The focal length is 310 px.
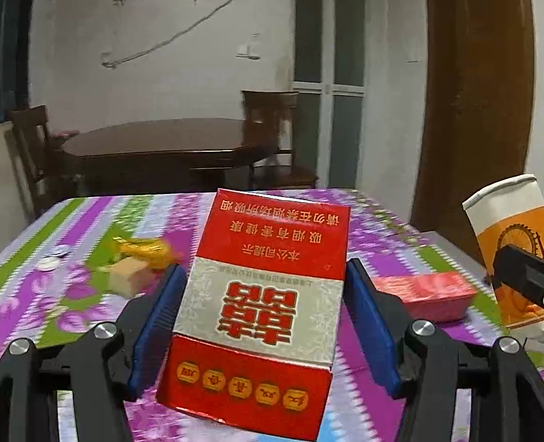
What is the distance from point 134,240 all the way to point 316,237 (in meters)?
0.357

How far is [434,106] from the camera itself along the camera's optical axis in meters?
1.851

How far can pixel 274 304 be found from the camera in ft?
0.332

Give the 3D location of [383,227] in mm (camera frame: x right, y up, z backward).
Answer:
(208, -14, -560)

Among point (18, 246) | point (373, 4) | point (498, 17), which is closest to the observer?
point (18, 246)

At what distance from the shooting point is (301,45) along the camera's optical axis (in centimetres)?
214.9

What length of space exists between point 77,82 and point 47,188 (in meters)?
0.829

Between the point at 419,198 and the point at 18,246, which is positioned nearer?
the point at 18,246

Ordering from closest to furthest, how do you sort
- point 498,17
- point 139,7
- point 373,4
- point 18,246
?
point 18,246 < point 498,17 < point 139,7 < point 373,4

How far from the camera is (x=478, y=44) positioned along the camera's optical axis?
1.474 metres

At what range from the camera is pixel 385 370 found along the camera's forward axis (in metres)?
0.071

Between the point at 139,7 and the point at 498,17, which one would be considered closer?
the point at 498,17

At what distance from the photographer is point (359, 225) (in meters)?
0.567

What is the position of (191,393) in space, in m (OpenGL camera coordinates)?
(-0.025, -0.055, -0.086)

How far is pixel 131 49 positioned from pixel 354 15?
1.804 meters

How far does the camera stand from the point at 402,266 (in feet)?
1.430

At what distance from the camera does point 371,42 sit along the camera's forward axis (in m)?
2.195

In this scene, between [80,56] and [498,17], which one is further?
[80,56]

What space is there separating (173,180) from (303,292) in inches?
45.65

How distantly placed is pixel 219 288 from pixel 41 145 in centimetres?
212.1

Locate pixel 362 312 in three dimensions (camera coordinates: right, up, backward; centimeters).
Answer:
(2.9, -2.9, -9.4)

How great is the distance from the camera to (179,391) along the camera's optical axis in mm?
87

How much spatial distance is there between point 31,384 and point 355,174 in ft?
9.207
